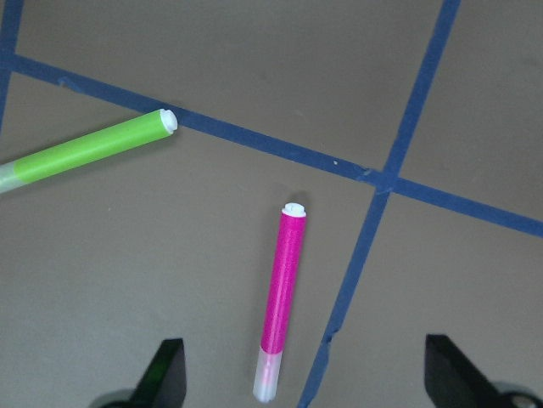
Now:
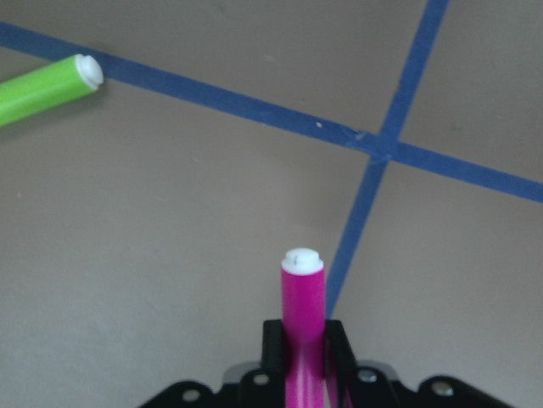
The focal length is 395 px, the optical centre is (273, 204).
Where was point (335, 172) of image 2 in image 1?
[348, 199]
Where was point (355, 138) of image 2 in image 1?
[364, 173]
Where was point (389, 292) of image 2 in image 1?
[391, 300]
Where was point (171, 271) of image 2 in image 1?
[217, 273]
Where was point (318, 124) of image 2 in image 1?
[335, 162]
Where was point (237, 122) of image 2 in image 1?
[273, 160]
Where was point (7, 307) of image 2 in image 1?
[90, 295]
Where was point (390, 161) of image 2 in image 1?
[391, 193]
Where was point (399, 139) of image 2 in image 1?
[399, 176]
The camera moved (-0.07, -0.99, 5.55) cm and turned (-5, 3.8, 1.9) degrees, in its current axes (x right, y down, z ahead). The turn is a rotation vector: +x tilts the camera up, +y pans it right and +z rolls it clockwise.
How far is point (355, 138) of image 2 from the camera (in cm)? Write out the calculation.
Match in image 1: (364, 173)
Lens distortion: small
With the camera's turn undone = (364, 173) rotated by (5, -3.8, -1.9) degrees = (336, 136)
Disparity in x = 336 - 355 = -19 px
Pixels from centre = 336 - 273 = 63 px
Depth = (focal length · move right - pixels from centre · move ahead) / disparity = (395 · (-0.07) - 63 · 5.55) / (-19) = (-27.65 - 349.65) / (-19) = -377.3 / (-19) = 19.9 cm
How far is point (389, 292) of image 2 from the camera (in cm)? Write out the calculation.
Match in image 1: (391, 300)
Lens distortion: small
With the camera's turn undone = (391, 300) rotated by (5, -3.8, -1.9) degrees = (364, 259)
Disparity in y = 259 - 292 = -33 px
Pixels from centre = 259 - 204 = 55 px
Depth = (focal length · move down - pixels from centre · move ahead) / disparity = (395 · (-0.99) - 55 · 5.55) / (-33) = (-391.05 - 305.25) / (-33) = -696.3 / (-33) = 21.1 cm
